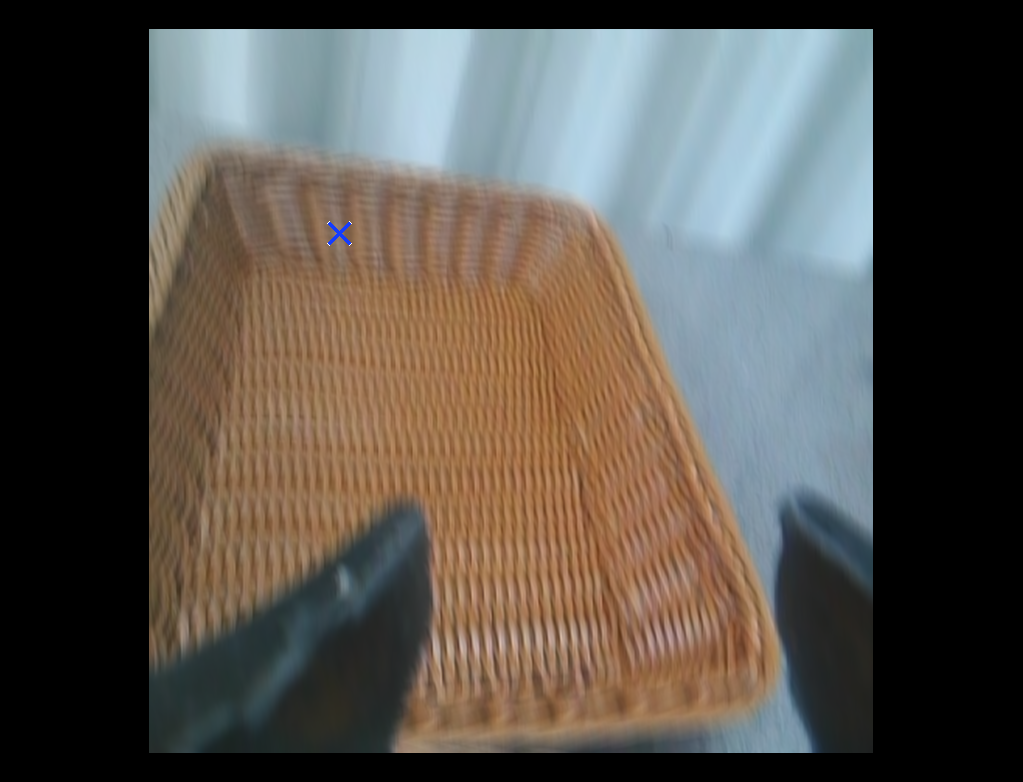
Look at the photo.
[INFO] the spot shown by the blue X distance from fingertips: 37.8 cm
